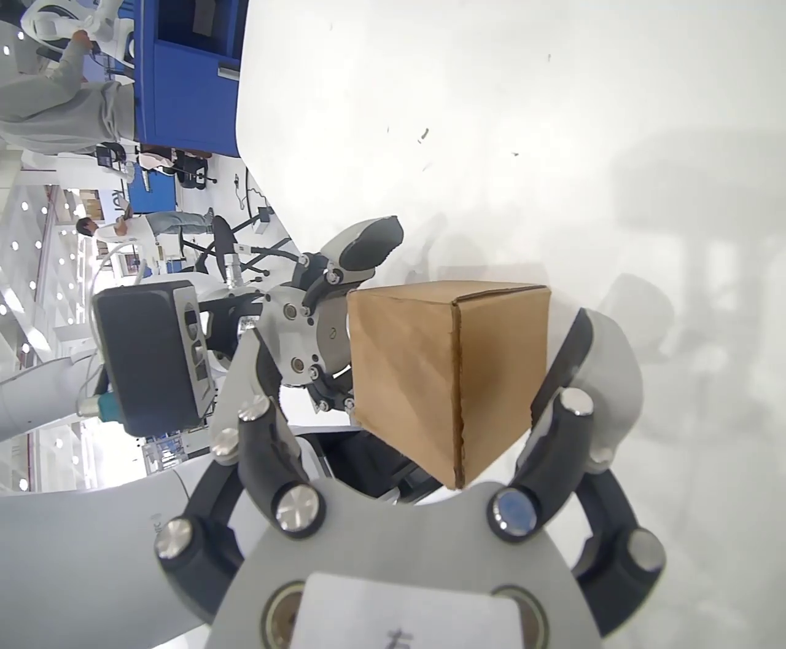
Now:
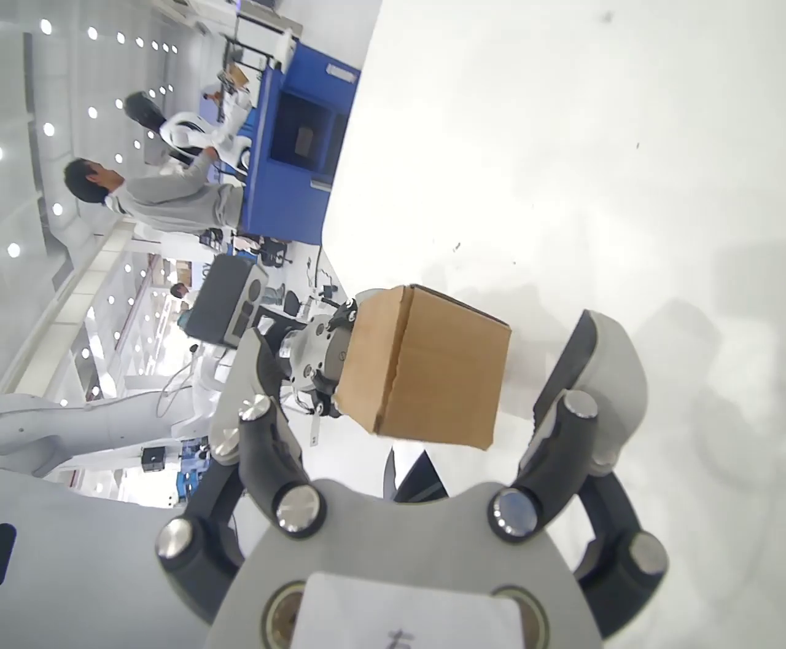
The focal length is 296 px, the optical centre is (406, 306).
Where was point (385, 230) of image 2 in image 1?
[315, 122]
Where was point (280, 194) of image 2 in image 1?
[182, 88]
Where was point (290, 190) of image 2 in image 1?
[194, 82]
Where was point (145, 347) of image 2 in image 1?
[68, 294]
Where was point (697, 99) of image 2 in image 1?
out of view
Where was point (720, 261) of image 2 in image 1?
out of view
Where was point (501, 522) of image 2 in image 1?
on the gripper
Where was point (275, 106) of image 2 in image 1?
out of view
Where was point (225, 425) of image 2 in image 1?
on the gripper
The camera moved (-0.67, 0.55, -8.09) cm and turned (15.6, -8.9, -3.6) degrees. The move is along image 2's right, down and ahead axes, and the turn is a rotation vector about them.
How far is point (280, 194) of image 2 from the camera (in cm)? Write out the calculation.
Same point in image 1: (182, 88)
Lens distortion: too large to triangulate
Estimated depth ~ 115.8 cm
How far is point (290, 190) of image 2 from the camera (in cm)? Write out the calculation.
Same point in image 1: (194, 82)
Lens distortion: too large to triangulate
Estimated depth ~ 116.6 cm
